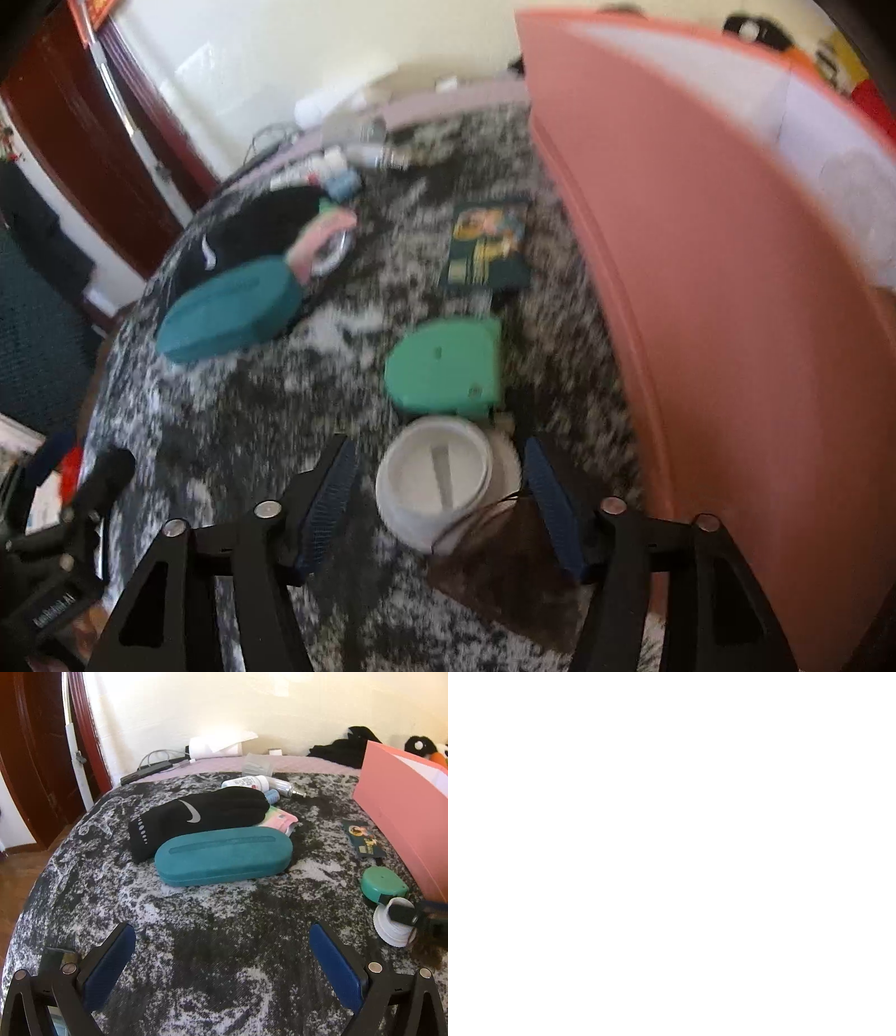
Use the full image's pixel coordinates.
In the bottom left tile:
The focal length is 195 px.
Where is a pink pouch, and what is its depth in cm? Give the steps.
Location: (282, 818)
Edges: (265, 816), (294, 828)
Apparent size = √((294 − 265)² + (828 − 816)²) = 31 px
Actual size ≈ 4.5 cm
Distance = focal length × actual size ÷ apparent size = 195 × 4.5 ÷ 31 = 28.3 cm
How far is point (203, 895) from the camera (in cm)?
21.0
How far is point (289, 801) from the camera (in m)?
0.320
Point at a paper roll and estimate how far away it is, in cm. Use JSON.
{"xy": [213, 746], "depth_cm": 49.8}
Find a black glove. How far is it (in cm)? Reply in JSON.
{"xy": [201, 815], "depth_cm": 26.4}
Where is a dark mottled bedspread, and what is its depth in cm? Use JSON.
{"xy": [213, 924], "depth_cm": 18.6}
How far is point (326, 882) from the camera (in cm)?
20.4
